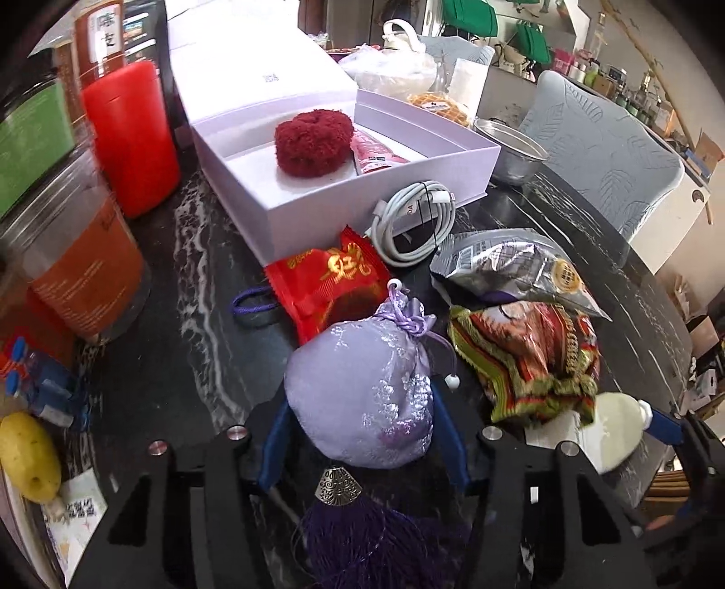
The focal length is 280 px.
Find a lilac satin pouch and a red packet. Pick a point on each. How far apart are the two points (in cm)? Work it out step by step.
Lilac satin pouch: pixel (367, 399), depth ~ 9.2 cm
Red packet: pixel (331, 280), depth ~ 13.1 cm
Difference across the image ~ 4.7 cm
Depth difference = 13.1 - 9.2 = 3.9 cm
Total distance = sqrt(difference across the image**2 + depth difference**2) = sqrt(4.7**2 + 3.9**2) = 6.1 cm
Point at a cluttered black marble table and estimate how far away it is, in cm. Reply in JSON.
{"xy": [190, 363], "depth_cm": 13.2}
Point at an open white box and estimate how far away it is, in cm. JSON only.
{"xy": [317, 212], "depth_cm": 13.7}
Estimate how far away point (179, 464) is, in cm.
6.1
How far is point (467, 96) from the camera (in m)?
0.332
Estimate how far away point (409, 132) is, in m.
0.276
